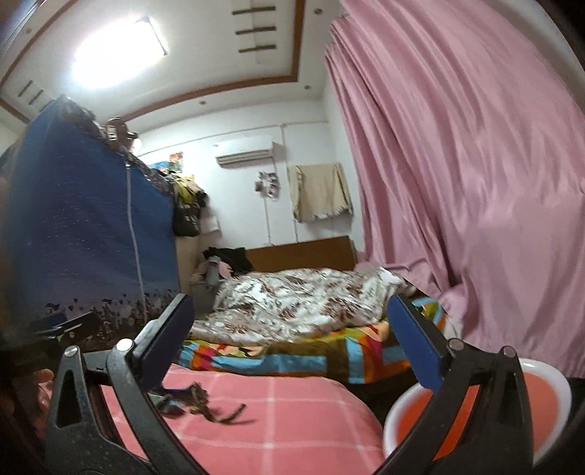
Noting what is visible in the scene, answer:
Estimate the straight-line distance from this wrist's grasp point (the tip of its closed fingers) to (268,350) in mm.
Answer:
646

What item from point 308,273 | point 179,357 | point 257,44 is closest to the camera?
point 179,357

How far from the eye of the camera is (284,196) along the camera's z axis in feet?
9.723

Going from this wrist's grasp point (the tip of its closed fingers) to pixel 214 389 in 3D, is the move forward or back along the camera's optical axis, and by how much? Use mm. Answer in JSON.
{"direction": "forward", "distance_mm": 169}

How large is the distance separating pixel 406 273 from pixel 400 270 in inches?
3.26

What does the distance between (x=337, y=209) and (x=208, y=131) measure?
2324 millimetres

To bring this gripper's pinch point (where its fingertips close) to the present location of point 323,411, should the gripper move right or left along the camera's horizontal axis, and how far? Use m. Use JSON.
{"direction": "right", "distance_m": 0.048}

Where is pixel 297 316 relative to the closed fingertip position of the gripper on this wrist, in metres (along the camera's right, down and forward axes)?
(0.041, 0.363, 0.887)

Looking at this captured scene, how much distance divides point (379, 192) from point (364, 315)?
1033 millimetres

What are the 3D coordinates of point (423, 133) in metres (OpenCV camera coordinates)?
(0.673, -0.490, 0.893)

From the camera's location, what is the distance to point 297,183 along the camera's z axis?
9.323 ft

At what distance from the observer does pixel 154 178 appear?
1732 millimetres

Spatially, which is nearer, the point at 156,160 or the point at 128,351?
the point at 128,351

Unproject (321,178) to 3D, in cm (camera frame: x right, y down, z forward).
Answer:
(44.7, -71.7, 289.9)

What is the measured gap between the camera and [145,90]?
2391mm

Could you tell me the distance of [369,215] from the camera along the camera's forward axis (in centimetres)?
192.1

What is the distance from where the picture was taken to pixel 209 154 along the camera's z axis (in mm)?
3064

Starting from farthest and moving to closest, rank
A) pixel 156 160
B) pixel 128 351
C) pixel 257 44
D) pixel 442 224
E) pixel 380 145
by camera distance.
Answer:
pixel 156 160 > pixel 257 44 > pixel 380 145 > pixel 442 224 > pixel 128 351

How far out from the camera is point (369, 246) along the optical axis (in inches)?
78.06

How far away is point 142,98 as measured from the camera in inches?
99.18

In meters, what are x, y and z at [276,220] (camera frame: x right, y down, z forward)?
(-0.145, -0.157, 2.913)

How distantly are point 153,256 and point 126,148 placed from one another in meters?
0.860

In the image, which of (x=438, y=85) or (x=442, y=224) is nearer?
(x=438, y=85)

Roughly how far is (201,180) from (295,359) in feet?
9.550

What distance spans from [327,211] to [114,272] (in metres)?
2.411

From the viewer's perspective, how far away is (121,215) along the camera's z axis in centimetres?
117.1

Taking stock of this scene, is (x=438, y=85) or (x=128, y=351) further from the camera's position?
(x=438, y=85)
